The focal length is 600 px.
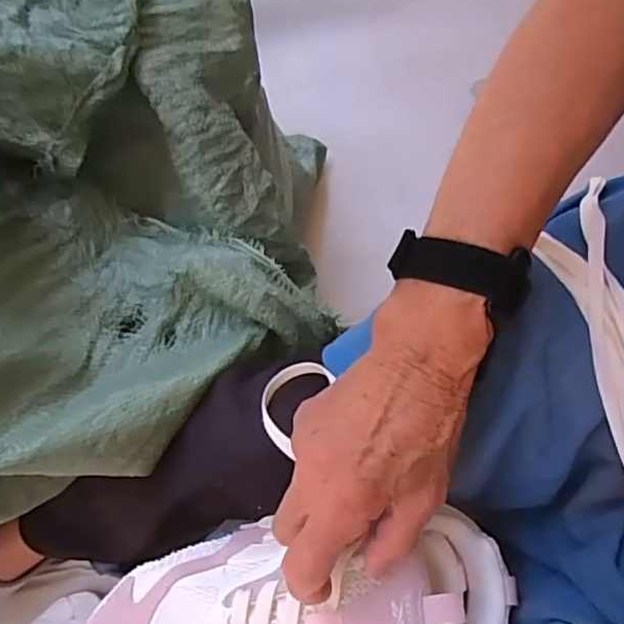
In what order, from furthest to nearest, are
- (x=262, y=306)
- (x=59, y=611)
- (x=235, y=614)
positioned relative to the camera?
(x=59, y=611), (x=262, y=306), (x=235, y=614)

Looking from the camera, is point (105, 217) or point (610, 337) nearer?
point (610, 337)

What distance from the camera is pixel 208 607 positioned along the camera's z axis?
1.005ft

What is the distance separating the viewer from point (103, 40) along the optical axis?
0.487 metres

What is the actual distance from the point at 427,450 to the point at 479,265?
0.291 feet

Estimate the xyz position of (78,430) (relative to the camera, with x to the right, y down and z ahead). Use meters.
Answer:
(-0.134, 0.071, 0.358)

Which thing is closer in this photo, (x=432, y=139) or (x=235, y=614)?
(x=235, y=614)

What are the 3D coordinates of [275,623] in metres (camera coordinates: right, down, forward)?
(-0.017, 0.160, 0.301)

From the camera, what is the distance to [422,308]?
27.2 cm

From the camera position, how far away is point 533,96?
256 millimetres

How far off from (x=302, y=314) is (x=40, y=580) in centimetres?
45.5

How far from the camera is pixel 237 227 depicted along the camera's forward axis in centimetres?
51.6

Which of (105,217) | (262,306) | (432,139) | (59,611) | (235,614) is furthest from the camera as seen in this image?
(432,139)

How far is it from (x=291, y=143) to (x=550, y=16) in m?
0.573

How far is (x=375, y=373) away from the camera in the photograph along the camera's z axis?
0.921ft

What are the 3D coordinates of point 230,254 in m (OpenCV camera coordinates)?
(-0.060, -0.042, 0.469)

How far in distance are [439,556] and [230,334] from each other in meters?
0.230

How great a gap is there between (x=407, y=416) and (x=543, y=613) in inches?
6.65

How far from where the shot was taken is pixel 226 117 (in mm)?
508

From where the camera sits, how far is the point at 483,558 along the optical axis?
0.330 m

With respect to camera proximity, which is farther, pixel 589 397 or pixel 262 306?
pixel 262 306

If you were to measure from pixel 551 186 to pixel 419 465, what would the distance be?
0.455 feet

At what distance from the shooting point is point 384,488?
0.257 metres
